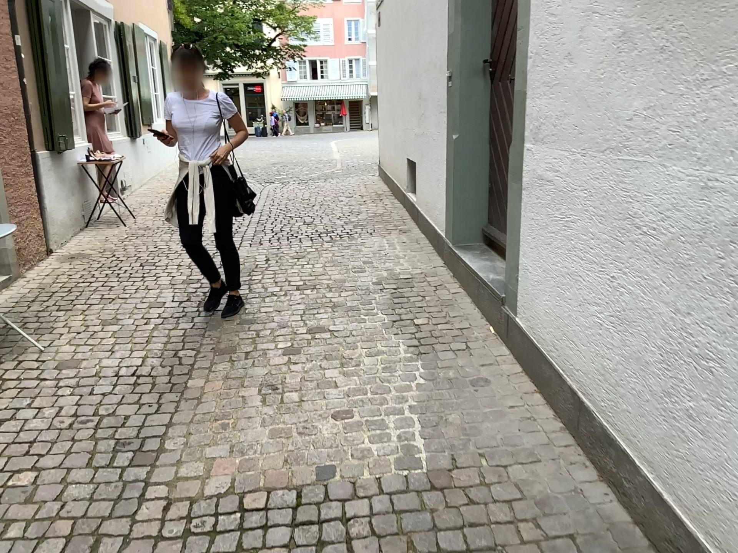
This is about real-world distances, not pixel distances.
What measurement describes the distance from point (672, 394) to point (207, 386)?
6.78ft

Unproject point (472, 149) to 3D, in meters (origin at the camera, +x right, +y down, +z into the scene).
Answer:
(0.79, -0.91, 4.41)

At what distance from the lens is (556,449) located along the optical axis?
2.35 metres

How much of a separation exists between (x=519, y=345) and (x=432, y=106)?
2.65 meters

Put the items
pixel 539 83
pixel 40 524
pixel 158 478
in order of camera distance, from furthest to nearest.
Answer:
pixel 539 83 → pixel 158 478 → pixel 40 524

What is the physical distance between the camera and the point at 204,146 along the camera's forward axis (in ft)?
12.1

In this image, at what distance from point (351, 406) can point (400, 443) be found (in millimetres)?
363

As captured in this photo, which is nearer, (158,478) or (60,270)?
(158,478)

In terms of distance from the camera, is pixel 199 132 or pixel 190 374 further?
pixel 199 132

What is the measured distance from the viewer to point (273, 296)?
4172 millimetres

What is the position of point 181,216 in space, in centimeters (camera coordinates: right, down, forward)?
(-112, -38, 380)

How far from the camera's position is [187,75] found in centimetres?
366

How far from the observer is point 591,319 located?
2.23 metres

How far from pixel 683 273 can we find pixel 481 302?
207 cm

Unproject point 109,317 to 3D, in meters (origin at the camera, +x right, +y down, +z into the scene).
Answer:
(-1.61, 0.25, 3.90)

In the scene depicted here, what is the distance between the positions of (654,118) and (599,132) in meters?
0.34

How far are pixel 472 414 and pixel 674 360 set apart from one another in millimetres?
1066

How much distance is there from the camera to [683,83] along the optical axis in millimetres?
1611

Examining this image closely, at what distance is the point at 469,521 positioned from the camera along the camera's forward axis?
78.7 inches

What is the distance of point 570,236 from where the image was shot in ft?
7.79

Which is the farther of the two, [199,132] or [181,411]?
[199,132]

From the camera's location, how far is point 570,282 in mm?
2398

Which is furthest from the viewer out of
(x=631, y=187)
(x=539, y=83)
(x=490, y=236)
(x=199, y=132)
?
(x=490, y=236)
